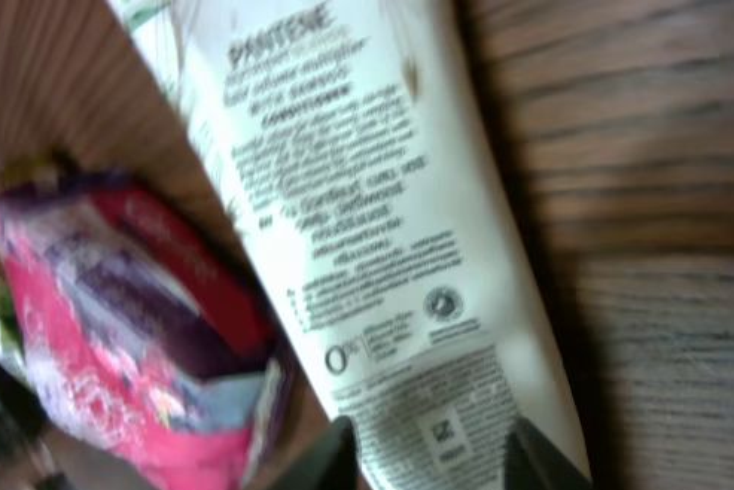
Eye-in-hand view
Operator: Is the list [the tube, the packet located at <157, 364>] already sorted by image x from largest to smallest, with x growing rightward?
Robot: Yes.
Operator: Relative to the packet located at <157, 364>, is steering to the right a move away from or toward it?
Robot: Away from.
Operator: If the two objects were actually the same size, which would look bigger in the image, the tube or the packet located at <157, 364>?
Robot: The tube.
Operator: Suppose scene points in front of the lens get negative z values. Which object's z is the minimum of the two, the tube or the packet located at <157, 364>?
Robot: The packet.
